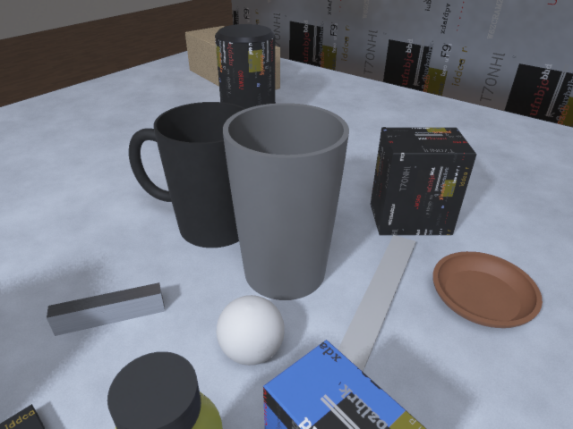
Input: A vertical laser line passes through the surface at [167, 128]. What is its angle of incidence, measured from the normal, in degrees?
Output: 88°
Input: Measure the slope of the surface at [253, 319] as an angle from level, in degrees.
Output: 25°
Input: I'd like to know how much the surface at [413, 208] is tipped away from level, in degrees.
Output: 90°
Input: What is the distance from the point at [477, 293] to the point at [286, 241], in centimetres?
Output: 15.6 cm
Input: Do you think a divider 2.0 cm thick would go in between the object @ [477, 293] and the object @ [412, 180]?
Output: yep
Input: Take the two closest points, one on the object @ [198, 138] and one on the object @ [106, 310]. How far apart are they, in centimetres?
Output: 6.2 cm
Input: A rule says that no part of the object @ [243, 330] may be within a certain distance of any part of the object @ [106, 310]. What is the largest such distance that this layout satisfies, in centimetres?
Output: 5.2 cm
